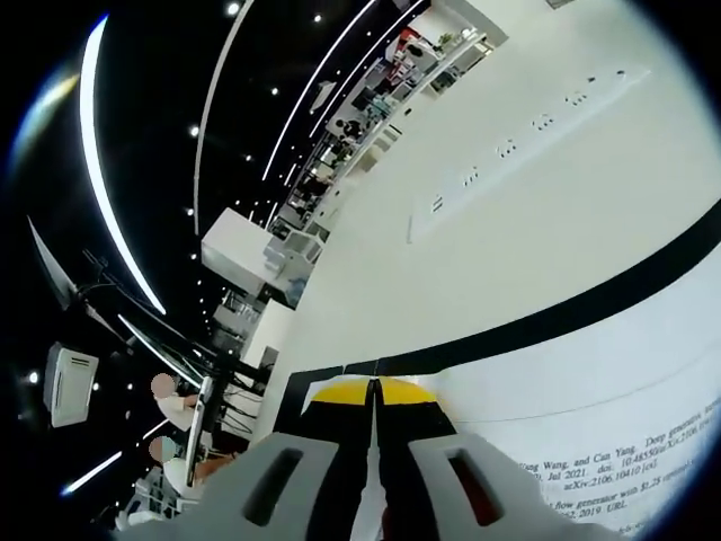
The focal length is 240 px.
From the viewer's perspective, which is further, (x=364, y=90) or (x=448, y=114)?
(x=364, y=90)

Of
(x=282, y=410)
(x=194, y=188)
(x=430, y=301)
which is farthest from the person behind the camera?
(x=194, y=188)

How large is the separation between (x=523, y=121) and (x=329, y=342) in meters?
0.312

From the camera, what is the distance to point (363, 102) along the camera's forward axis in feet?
14.126

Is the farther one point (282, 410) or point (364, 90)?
point (364, 90)

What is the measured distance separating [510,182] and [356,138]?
17.912 ft

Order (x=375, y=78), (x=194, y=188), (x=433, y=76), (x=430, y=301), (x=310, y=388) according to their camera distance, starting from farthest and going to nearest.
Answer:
1. (x=375, y=78)
2. (x=194, y=188)
3. (x=433, y=76)
4. (x=310, y=388)
5. (x=430, y=301)

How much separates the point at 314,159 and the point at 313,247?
2.955m

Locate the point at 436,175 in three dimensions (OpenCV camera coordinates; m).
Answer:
(0.078, -0.118, 0.255)

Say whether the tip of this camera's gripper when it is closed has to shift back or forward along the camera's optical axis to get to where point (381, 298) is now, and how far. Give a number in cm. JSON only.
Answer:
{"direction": "forward", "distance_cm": 9.1}

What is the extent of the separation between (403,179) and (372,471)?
0.378m

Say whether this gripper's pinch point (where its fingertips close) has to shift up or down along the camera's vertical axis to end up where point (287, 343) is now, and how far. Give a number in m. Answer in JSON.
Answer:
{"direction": "down", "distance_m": 0.086}

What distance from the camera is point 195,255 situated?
3.846 metres

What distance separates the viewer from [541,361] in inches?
2.40

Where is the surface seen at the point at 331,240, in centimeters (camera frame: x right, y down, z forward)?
(-10.9, -10.0, 66.8)

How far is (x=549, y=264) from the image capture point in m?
0.086

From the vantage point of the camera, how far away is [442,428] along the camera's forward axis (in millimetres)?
64

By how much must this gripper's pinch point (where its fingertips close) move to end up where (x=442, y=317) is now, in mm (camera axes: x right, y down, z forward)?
(39, -37, 10)

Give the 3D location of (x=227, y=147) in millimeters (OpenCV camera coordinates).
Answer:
(-2313, -2078, 2920)

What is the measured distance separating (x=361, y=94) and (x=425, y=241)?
18.533 ft

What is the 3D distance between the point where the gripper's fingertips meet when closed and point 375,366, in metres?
0.040

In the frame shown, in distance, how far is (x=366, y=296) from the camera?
24.7 cm

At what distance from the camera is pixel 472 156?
20.1 cm

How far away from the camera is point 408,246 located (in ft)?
0.738

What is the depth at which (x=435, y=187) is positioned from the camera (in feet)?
0.791

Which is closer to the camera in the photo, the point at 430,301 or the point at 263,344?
the point at 430,301

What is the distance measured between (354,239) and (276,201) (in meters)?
5.515
